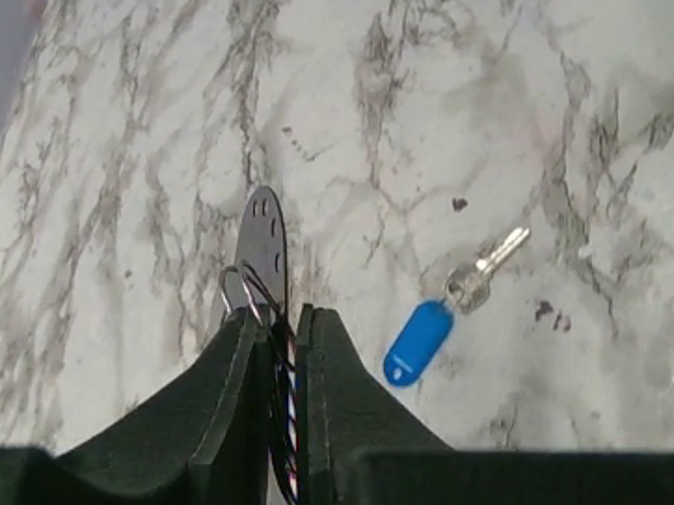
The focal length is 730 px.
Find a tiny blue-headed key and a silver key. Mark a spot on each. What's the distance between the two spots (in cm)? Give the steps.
Tiny blue-headed key: at (429, 327), depth ≈ 37.1 cm
Silver key: at (466, 289), depth ≈ 37.0 cm
Offset across the image ≈ 2.7 cm
Depth offset = 37.1 − 37.0 = 0.1 cm
Distance = √(offset across the image² + depth offset²) = √(2.7² + 0.1²) = 2.7 cm
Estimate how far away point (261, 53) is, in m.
0.561
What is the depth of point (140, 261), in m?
0.551
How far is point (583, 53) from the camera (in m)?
0.383
